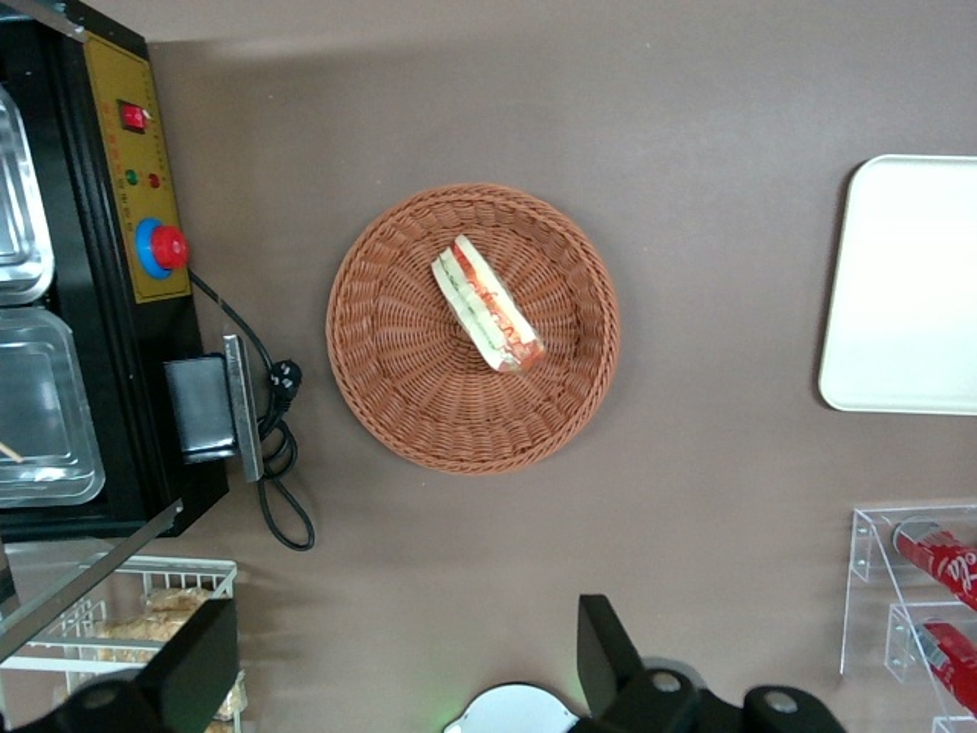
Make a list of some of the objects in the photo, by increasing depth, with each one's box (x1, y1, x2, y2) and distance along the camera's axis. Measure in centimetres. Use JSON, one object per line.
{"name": "clear plastic container", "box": [0, 307, 105, 509], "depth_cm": 51.2}
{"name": "packaged bread", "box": [432, 235, 545, 373], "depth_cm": 57.0}
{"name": "white wire basket", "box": [0, 556, 237, 696], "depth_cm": 58.5}
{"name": "white rectangular tray", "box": [820, 156, 977, 415], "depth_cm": 62.9}
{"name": "round wicker basket", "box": [327, 185, 620, 473], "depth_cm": 63.3}
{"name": "red soda can", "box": [893, 518, 977, 609], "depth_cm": 65.1}
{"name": "packaged bread", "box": [93, 611, 192, 663], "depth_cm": 65.4}
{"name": "packaged bread", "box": [147, 588, 212, 612], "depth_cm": 67.3}
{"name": "clear acrylic rack", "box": [841, 504, 977, 733], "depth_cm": 69.0}

